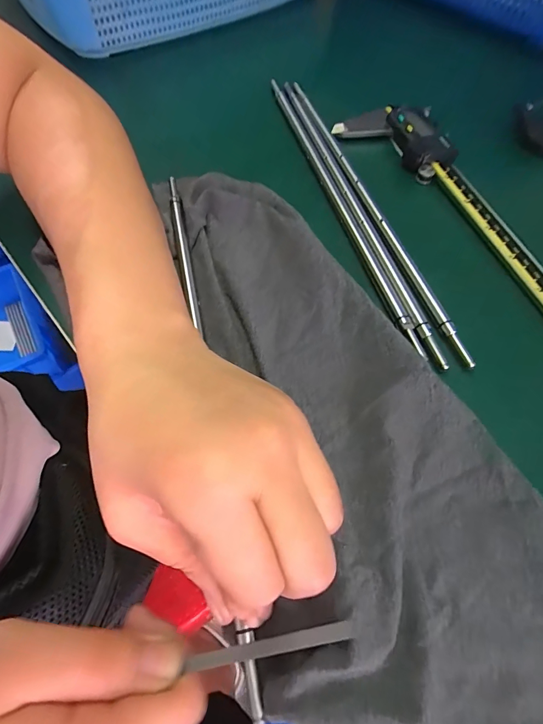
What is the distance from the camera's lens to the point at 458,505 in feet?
0.518

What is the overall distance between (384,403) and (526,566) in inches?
3.23

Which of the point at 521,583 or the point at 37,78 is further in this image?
the point at 37,78

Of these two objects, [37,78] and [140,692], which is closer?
[140,692]

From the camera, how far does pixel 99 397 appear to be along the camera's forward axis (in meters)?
0.137

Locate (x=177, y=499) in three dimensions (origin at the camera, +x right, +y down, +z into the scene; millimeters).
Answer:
(-26, 39, 103)

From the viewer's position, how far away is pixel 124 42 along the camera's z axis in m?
0.329

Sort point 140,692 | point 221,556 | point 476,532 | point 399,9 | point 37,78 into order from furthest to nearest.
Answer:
point 399,9, point 37,78, point 476,532, point 140,692, point 221,556

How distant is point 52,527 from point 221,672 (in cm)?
46.3

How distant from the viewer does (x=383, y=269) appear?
21.5 cm

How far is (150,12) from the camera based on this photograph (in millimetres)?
315

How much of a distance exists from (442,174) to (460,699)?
283mm

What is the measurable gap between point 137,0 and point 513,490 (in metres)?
0.439

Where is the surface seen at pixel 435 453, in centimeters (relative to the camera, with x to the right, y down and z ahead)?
(7.4, 4.1, 16.6)

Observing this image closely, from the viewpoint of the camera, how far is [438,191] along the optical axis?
252 millimetres

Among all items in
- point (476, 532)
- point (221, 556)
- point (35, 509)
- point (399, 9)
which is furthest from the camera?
point (399, 9)

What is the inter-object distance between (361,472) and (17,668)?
14.0 cm

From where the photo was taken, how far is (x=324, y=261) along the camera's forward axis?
0.207 m

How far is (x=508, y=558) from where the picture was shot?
14.7 cm

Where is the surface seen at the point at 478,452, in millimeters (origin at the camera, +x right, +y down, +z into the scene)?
(92, 41, 165)

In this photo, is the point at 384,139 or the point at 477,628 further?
the point at 384,139

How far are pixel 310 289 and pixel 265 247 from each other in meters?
0.041

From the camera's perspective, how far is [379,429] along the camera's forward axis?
167 millimetres
